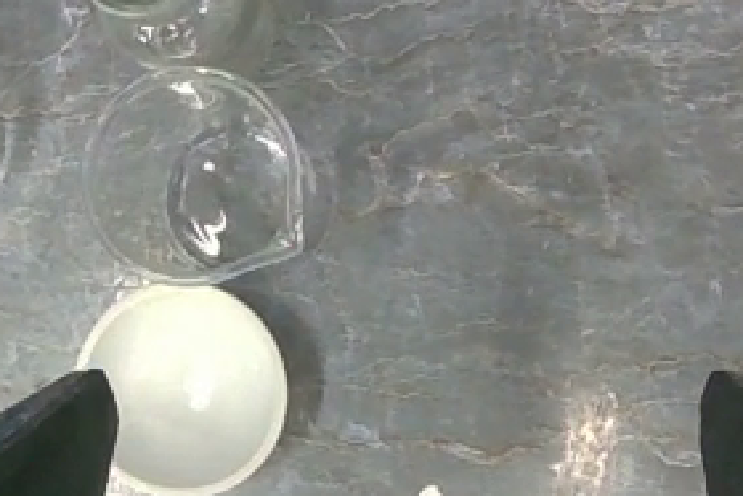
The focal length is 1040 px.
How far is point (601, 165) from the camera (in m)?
0.333
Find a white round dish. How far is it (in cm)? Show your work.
Position in the image: (189, 356)
Edge pixels: (154, 287), (224, 493)
Apparent span = √((224 - 154)² + (493 - 287)²) = 218 px
Real span ≈ 6.5 cm
Depth = focal length · real span / apparent span = 1040 · 6.5 / 218 = 31.0 cm
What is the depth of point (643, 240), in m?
0.331
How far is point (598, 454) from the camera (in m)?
0.328
